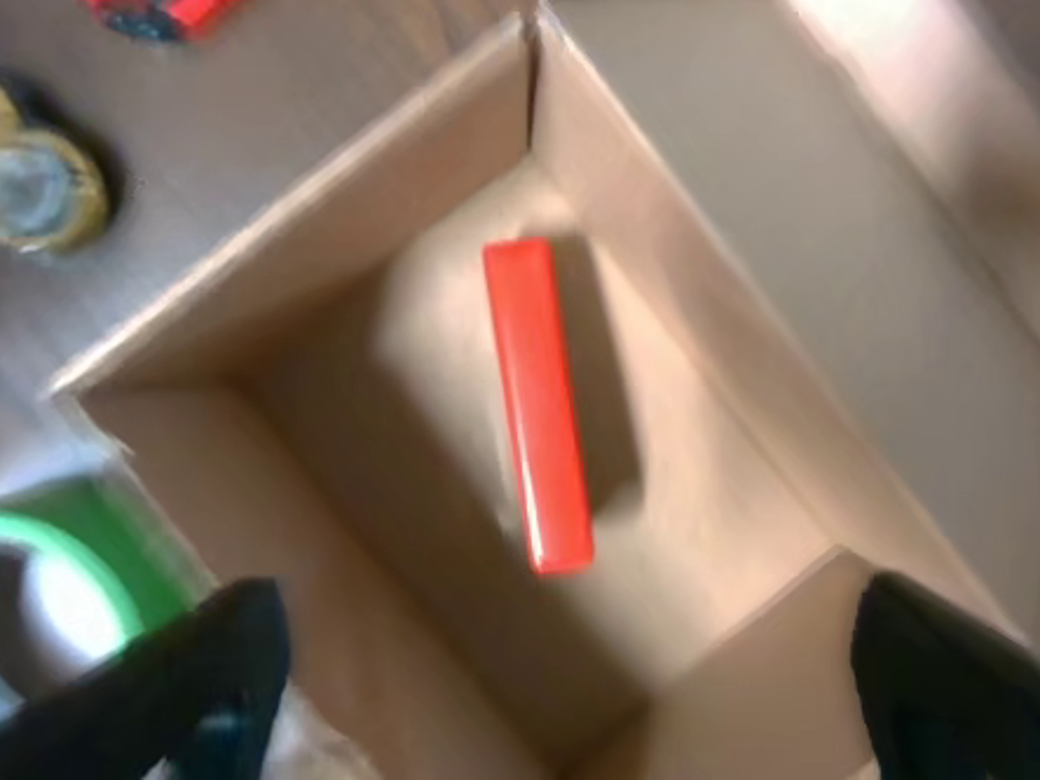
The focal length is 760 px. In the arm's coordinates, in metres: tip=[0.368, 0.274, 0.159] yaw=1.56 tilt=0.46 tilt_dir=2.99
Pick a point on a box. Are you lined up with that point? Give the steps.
Box: at (879, 394)
Going straight down, the gripper lands at: (539, 482)
Gap right in the image ≈ 0.081 m
Gap up in the image ≈ 0.028 m
Image right, in the arm's axes = (cos(yaw), sin(yaw)) = (cos(1.56), sin(1.56)) = (0.011, 1.000)
Image up, in the arm's axes = (-sin(yaw), cos(yaw)) = (-1.000, 0.011)
Move = gap right × image right + gap up × image up = 0.081 × (0.011, 1.000) + 0.028 × (-1.000, 0.011) = (-0.027, 0.081) m
New position = tip + move = (0.368, 0.274) + (-0.027, 0.081) = (0.341, 0.355) m
Length of the move = √((-0.027)² + 0.081²) = 0.085 m
Lined up (within 0.02 m)? 0.085 ≥ 0.02, so no
